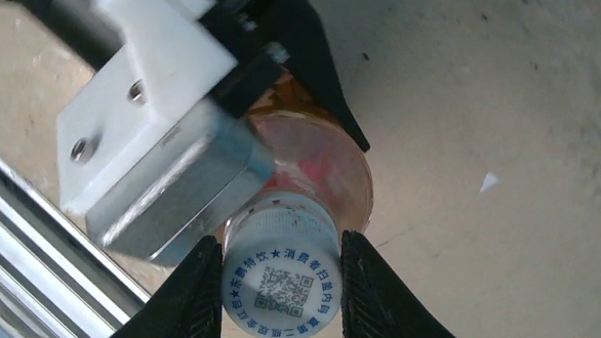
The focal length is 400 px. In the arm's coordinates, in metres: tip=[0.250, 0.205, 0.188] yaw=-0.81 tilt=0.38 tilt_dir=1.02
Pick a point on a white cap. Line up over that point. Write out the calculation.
White cap: pixel (282, 284)
Spot straight below the gripper: (283, 255)
Error right in the image ≈ 0.001 m
Error up in the image ≈ -0.004 m
Image right, in the arm's axes = (cos(yaw), sin(yaw)) = (cos(-0.81), sin(-0.81)) = (0.689, -0.724)
Image up, in the arm's axes = (-sin(yaw), cos(yaw)) = (0.724, 0.689)
Move = error right × image right + error up × image up = 0.001 × (0.689, -0.724) + (-0.004) × (0.724, 0.689) = (-0.002, -0.003) m
Goal = tip + move = (0.250, 0.205) + (-0.002, -0.003) = (0.248, 0.202) m
Length of the move = √((-0.002)² + (-0.003)²) = 0.004 m
Already lined up (within 0.02 m)? 0.004 < 0.02, so yes
